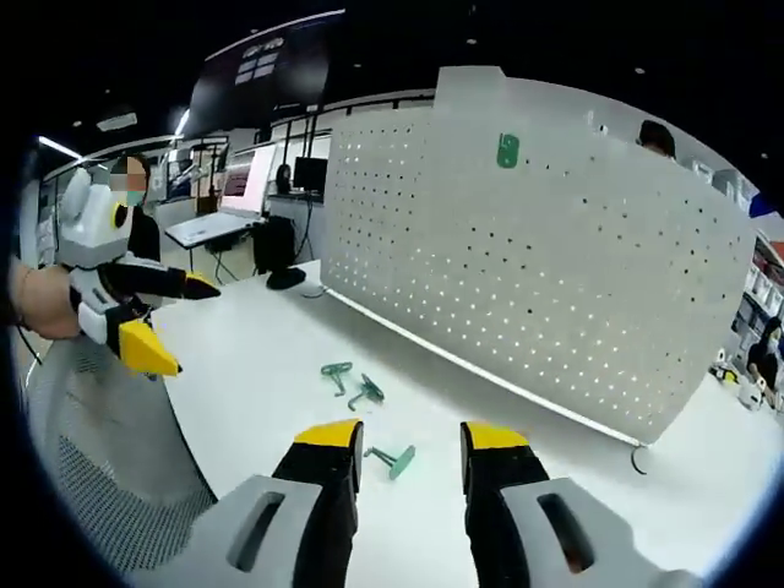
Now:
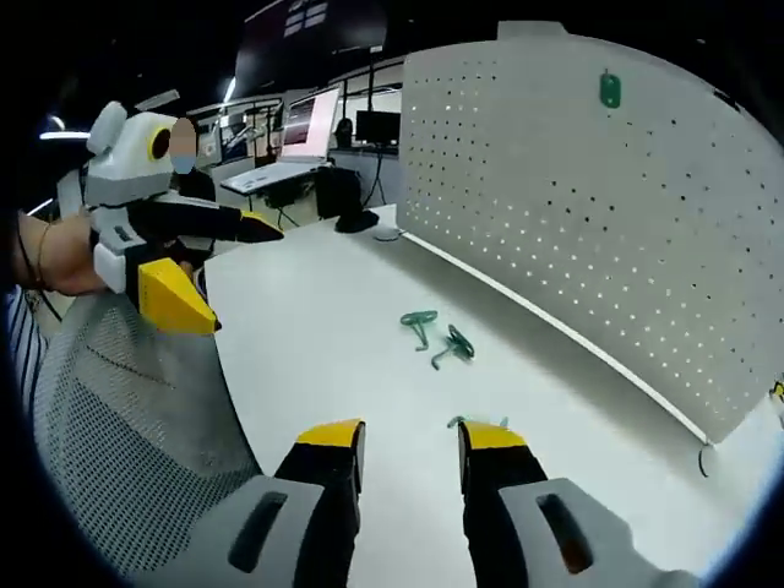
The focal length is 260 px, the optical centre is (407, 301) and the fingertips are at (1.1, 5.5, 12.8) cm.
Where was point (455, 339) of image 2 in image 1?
[367, 385]
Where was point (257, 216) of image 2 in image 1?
[198, 276]
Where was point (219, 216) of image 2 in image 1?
[168, 277]
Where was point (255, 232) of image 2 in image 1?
[197, 290]
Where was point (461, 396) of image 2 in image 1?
[375, 432]
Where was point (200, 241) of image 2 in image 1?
[153, 298]
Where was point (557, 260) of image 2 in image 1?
[460, 308]
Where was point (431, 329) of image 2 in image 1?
[347, 378]
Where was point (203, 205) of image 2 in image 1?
[155, 267]
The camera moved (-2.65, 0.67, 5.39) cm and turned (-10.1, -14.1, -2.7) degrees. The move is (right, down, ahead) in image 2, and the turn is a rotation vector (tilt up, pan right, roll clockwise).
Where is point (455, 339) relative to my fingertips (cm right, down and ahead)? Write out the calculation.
In image 1: (367, 385)
Lens distortion: too large to triangulate
Depth ≈ 27.8 cm
Right of the camera ≈ 5.2 cm
Down from the camera ≈ 4.3 cm
Offset = (right, down, depth) - fingertips = (5.2, 4.3, 27.8) - (1.1, 5.5, 12.8) = (4.1, -1.2, 15.0) cm
Would the fingertips close on that exact spot? no
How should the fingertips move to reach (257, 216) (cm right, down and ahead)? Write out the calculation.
In image 1: (198, 276)
Lens distortion: too large to triangulate
Depth ≈ 19.9 cm
Right of the camera ≈ -13.6 cm
Down from the camera ≈ -7.7 cm
Offset = (right, down, depth) - fingertips = (-13.6, -7.7, 19.9) - (1.1, 5.5, 12.8) = (-14.7, -13.2, 7.1) cm
Would the fingertips close on that exact spot? no
